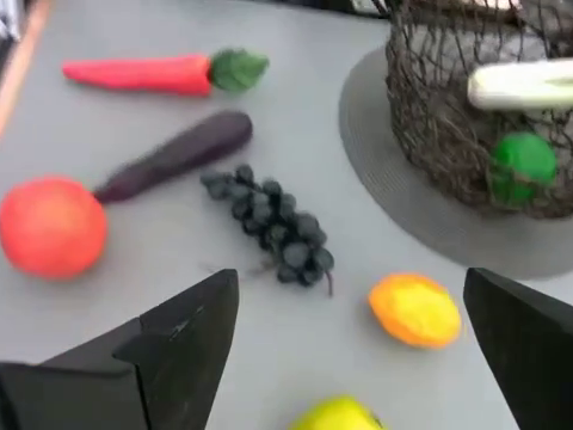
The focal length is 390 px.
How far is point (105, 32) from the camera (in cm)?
43.2
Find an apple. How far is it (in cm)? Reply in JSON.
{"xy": [50, 215], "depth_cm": 26.0}
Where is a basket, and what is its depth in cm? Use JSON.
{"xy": [453, 35], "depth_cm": 56.9}
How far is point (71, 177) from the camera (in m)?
0.343
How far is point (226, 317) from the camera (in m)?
0.094
